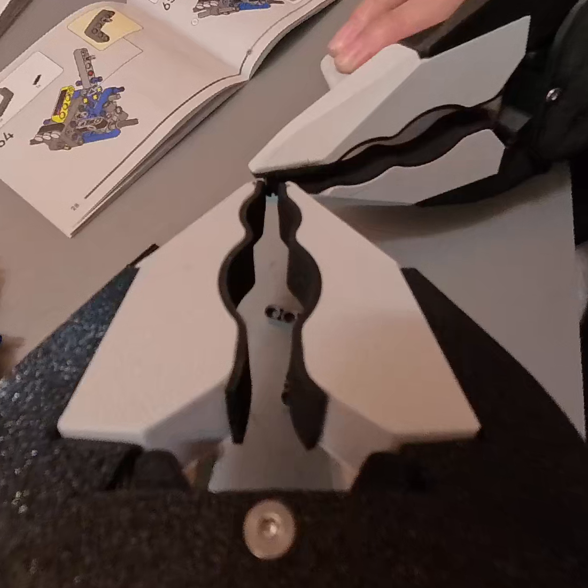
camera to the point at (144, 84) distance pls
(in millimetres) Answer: 217mm
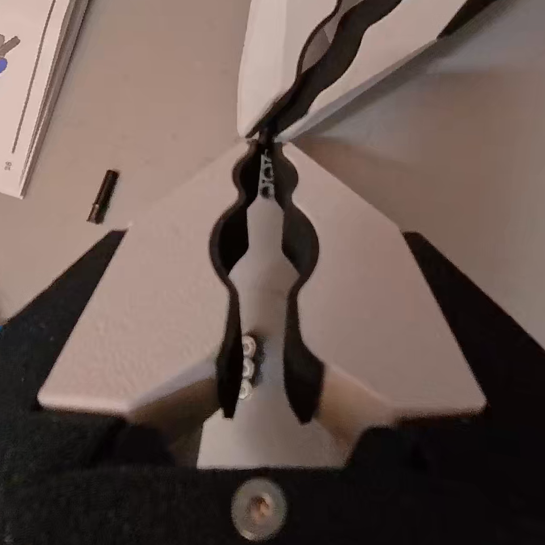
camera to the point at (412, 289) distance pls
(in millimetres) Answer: 85mm
